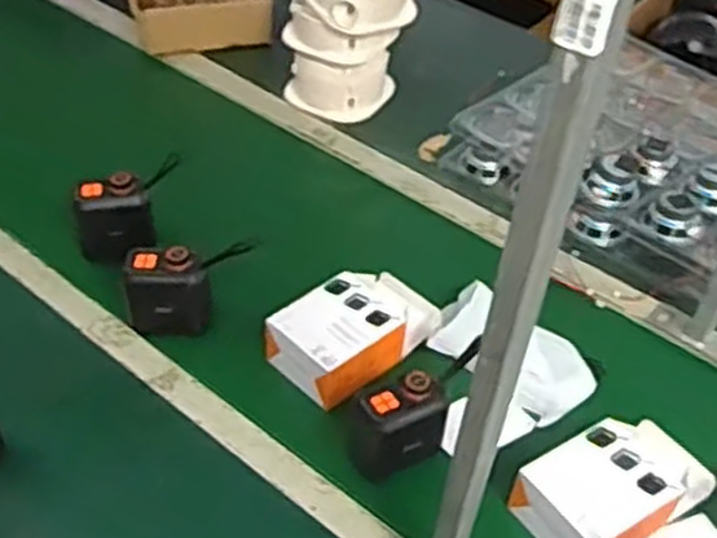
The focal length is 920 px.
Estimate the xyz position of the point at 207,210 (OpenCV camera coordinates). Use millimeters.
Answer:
(-257, -96, 1570)

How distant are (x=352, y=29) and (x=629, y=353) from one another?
0.567 metres

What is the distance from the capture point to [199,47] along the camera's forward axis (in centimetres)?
147.4

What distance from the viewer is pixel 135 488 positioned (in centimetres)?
86.4

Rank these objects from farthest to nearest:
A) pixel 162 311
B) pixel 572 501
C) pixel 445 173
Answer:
1. pixel 445 173
2. pixel 162 311
3. pixel 572 501

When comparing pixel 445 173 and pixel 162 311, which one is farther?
pixel 445 173

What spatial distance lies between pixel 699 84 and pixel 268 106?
60.8cm

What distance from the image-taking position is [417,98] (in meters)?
1.600

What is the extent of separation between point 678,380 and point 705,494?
0.500 ft

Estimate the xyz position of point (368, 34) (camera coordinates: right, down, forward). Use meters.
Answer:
(0.010, -0.311, 1.296)

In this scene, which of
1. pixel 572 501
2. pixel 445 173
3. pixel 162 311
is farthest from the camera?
pixel 445 173

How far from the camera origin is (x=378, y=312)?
977 millimetres

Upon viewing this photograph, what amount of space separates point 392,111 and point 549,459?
2.934ft

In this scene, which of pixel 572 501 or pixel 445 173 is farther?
pixel 445 173

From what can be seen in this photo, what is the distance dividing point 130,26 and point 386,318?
83.9 cm

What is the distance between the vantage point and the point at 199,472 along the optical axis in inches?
34.62

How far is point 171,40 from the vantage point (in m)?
1.470

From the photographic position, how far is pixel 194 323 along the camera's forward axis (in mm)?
1067

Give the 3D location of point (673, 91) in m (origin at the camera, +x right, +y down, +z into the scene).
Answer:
(0.448, -0.248, 1.390)

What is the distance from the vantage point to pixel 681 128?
4.301 ft

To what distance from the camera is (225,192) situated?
161.4 cm

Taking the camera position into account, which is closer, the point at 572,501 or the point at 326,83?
the point at 572,501

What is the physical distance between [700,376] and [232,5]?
90.2 centimetres
